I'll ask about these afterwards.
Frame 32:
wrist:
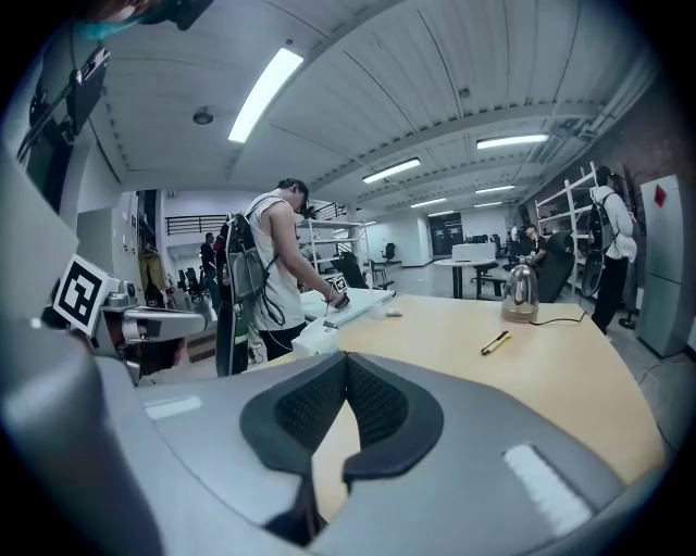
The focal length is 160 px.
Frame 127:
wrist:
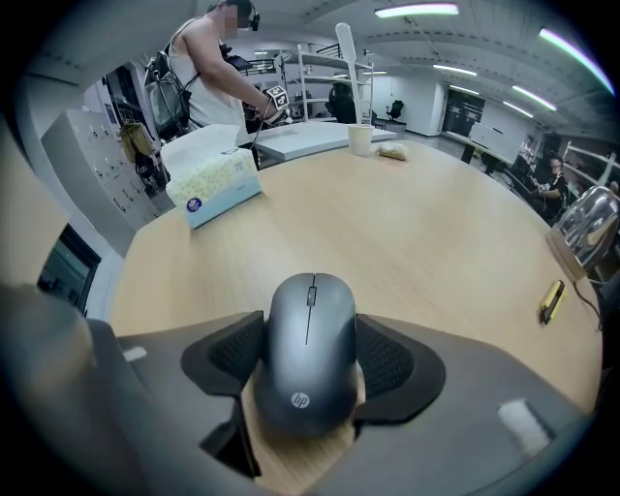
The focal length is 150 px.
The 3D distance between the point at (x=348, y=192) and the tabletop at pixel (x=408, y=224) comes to 0.1 meters.
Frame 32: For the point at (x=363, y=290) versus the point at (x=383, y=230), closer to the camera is the point at (x=363, y=290).
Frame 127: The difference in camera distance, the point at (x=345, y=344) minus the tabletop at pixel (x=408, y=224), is -0.1 meters.
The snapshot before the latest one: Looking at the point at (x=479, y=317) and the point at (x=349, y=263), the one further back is the point at (x=349, y=263).
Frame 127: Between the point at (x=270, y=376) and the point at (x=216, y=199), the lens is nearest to the point at (x=270, y=376).
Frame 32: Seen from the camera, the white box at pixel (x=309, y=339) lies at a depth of 0.5 meters.
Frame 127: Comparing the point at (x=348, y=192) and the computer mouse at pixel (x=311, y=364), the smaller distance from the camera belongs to the computer mouse at pixel (x=311, y=364).
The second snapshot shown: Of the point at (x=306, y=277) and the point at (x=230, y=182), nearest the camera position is the point at (x=306, y=277).
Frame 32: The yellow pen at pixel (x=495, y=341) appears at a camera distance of 0.4 meters.
